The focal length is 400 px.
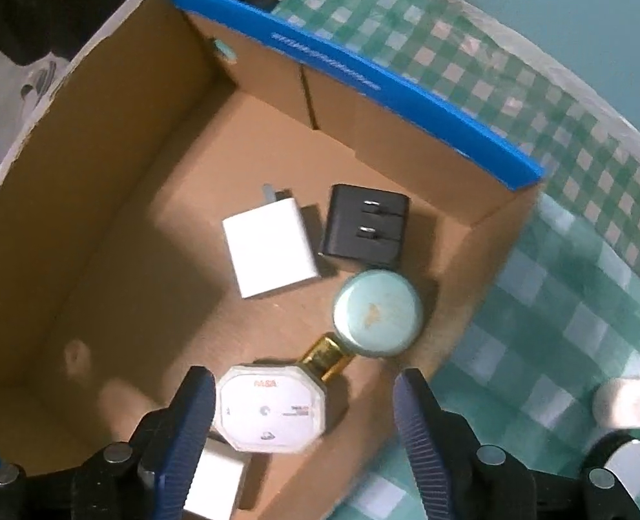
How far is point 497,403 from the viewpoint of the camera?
236 mm

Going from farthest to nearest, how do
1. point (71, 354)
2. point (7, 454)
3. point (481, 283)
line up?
point (71, 354) > point (7, 454) > point (481, 283)

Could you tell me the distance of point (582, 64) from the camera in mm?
517

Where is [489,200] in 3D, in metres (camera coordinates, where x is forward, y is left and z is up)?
(0.194, -0.089, 0.031)

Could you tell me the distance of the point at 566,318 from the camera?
0.786 feet

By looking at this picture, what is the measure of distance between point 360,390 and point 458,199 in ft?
0.433

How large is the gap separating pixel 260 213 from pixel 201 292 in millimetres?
70

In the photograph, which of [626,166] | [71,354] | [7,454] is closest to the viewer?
[7,454]

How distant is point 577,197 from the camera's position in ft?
1.870

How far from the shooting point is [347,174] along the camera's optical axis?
263 mm

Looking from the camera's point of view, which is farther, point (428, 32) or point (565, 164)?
point (428, 32)

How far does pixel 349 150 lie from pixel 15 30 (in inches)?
33.50

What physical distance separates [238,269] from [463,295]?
0.130m

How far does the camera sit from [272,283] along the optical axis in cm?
23.0

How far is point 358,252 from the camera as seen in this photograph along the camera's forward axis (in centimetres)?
19.0

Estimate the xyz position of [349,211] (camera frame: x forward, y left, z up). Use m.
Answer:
(0.193, -0.014, 0.024)

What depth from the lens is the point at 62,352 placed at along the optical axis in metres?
0.259

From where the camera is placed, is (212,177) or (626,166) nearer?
(212,177)

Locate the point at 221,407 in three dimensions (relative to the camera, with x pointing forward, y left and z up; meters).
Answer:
(0.218, 0.057, -0.086)

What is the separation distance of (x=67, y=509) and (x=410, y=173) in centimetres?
22.8

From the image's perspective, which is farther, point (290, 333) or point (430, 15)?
point (430, 15)

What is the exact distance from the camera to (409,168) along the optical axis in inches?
8.85

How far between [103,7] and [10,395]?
718 millimetres
